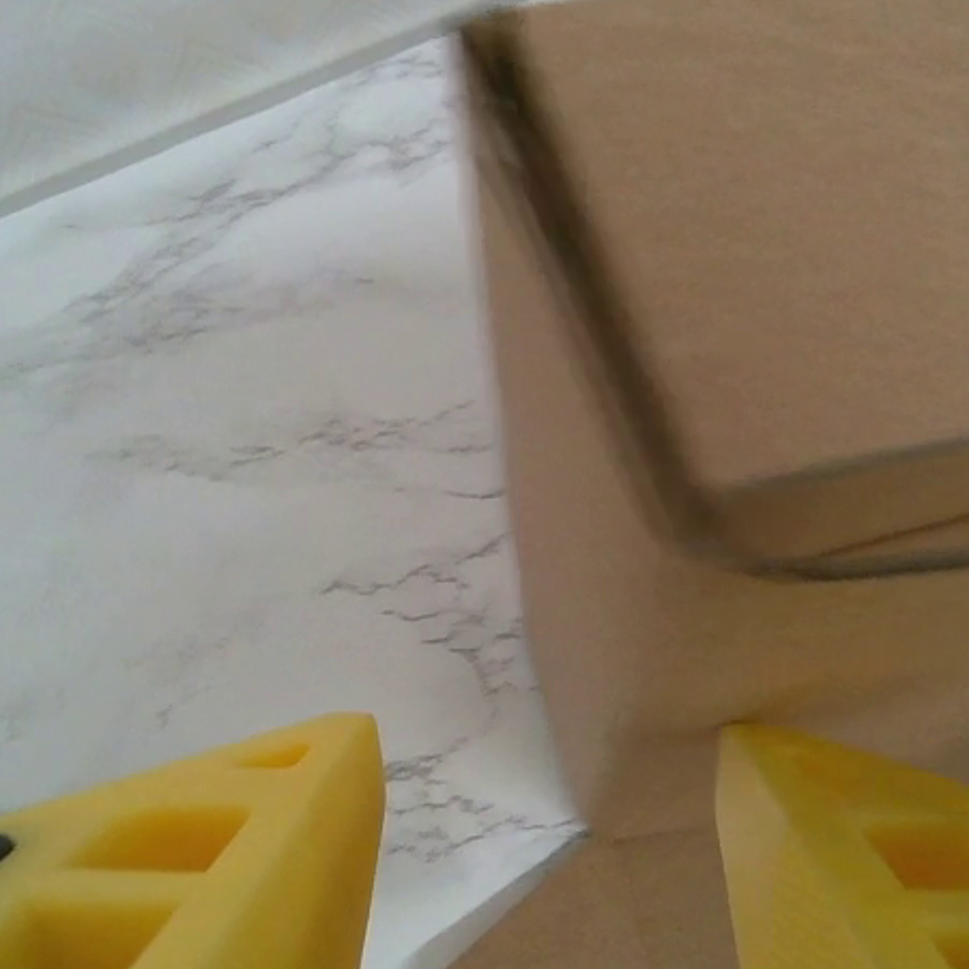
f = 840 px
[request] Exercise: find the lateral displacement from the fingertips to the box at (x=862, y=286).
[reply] Right 2.2cm.
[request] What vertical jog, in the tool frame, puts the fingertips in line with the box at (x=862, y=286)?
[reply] Up 5.7cm.
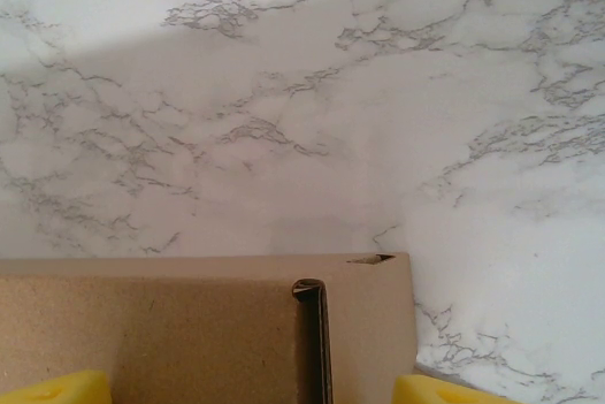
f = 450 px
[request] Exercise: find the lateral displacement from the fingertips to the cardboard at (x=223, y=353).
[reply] Left 0.5cm.
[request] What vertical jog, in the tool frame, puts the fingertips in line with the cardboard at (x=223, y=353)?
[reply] Up 1.1cm.
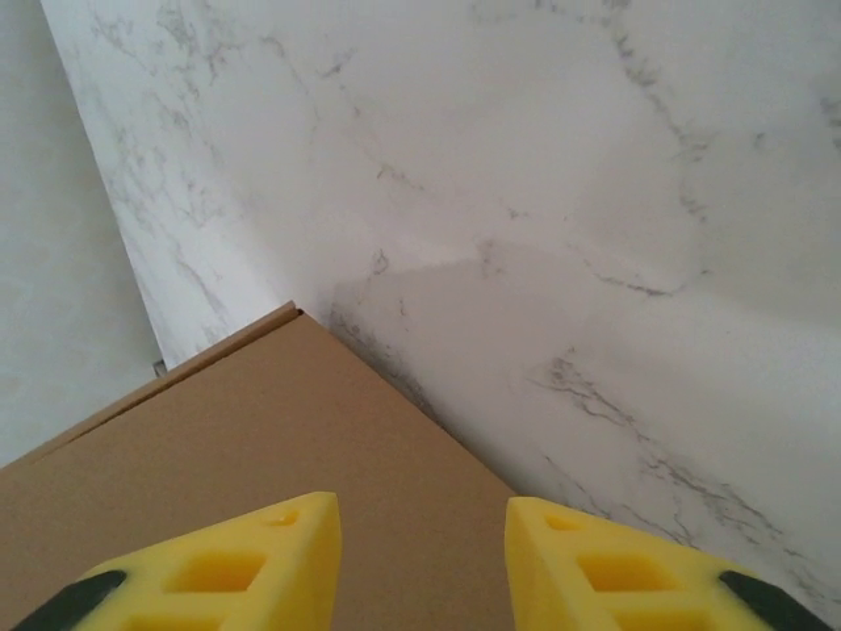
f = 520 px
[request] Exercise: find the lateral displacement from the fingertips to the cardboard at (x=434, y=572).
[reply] Right 0.3cm.
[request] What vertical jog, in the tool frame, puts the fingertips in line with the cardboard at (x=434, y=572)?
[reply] Down 4.9cm.
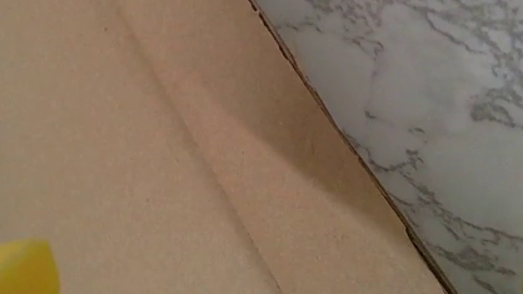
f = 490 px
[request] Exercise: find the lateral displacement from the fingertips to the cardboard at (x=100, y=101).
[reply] Left 7.2cm.
